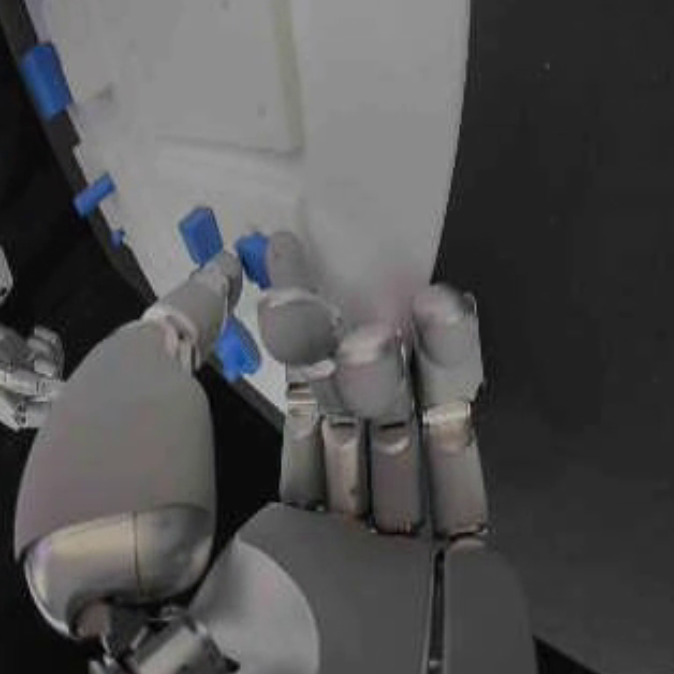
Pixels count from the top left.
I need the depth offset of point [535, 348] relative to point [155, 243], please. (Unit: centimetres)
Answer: Approximately -11.7 centimetres
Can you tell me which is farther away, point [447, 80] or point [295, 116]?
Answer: Point [295, 116]
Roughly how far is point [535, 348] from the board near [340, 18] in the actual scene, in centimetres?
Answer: Approximately 12.0 centimetres
